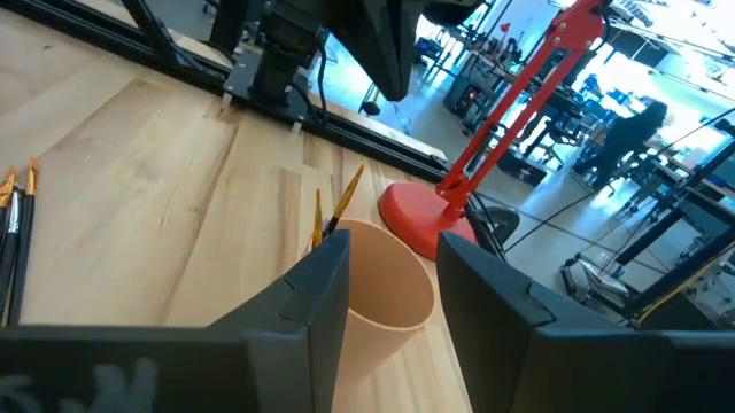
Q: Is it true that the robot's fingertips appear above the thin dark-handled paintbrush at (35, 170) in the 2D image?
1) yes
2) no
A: 2
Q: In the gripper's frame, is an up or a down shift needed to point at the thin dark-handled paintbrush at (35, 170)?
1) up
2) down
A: 2
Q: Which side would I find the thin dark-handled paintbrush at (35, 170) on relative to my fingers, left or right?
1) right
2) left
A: 2
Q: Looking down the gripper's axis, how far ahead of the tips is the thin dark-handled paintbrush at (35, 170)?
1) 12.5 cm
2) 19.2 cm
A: 2
